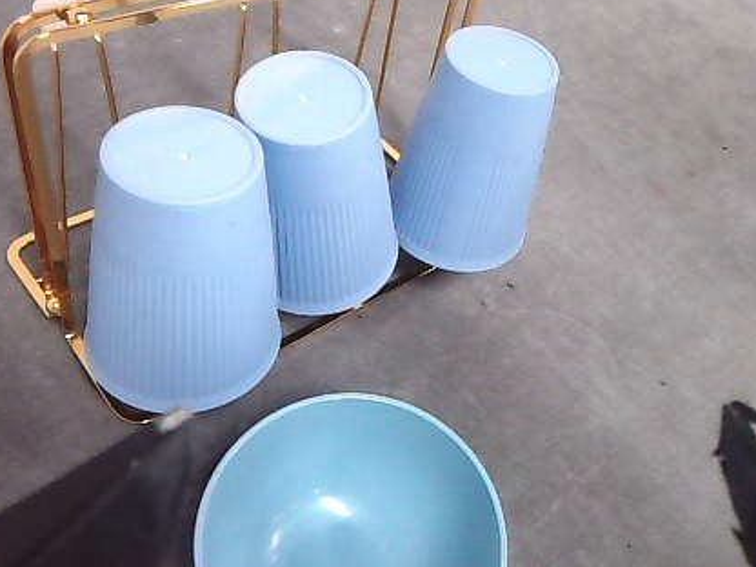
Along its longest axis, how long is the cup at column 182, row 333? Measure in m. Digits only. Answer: 0.124
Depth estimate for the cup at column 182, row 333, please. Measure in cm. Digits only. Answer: 32.1
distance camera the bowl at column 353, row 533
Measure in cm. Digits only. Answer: 36.6
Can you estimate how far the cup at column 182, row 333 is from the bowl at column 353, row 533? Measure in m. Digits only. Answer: 0.120
